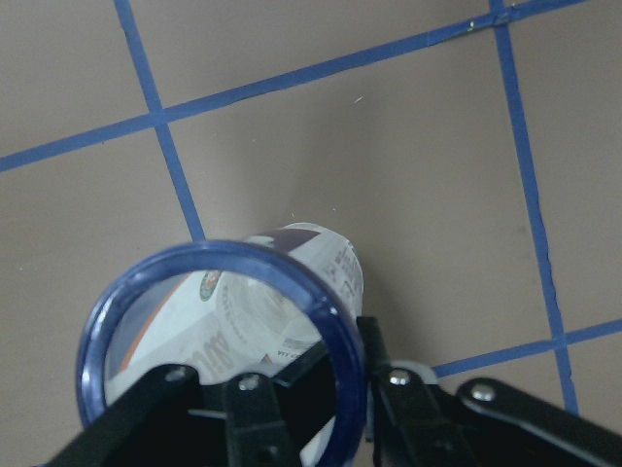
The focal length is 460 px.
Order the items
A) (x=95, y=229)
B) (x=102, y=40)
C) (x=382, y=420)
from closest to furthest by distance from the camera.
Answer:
(x=382, y=420) → (x=102, y=40) → (x=95, y=229)

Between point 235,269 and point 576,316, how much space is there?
30.7cm

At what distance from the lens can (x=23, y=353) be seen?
35.2 cm

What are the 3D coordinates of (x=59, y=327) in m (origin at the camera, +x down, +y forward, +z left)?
(0.073, 0.348, 0.199)

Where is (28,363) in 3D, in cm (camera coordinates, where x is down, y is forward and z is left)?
(10.3, 35.3, 22.7)

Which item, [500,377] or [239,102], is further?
[500,377]

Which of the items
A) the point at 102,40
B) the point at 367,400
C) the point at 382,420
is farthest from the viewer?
the point at 102,40

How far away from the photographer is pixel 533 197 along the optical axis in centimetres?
32.7

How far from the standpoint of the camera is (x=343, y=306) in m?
0.134

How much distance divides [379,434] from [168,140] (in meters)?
0.267

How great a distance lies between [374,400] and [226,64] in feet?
0.852

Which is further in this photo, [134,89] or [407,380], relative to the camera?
[134,89]

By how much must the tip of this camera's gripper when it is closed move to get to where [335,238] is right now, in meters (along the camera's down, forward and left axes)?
(-0.034, 0.147, 0.000)

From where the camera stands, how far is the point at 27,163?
32.5cm

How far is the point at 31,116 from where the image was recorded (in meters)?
0.319

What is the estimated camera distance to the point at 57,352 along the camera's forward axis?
35.2 centimetres

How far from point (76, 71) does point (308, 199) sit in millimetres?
183

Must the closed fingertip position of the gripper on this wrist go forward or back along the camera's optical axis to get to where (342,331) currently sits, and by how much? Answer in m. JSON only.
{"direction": "back", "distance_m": 0.031}

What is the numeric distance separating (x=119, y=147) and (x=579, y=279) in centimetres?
34.9

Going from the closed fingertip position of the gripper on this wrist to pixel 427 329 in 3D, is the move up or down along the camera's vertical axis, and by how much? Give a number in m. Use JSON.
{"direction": "down", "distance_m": 0.035}

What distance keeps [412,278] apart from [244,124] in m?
0.166

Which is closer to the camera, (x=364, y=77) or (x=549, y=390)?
(x=364, y=77)

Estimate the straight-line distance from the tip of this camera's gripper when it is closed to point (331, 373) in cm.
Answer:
3.3

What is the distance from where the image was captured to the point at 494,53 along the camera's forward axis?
12.18 inches

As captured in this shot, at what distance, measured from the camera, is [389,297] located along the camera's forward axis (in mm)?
341

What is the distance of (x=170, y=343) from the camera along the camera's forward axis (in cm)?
16.6

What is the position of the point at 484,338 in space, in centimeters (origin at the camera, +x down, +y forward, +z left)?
(8.1, 34.6, -12.6)
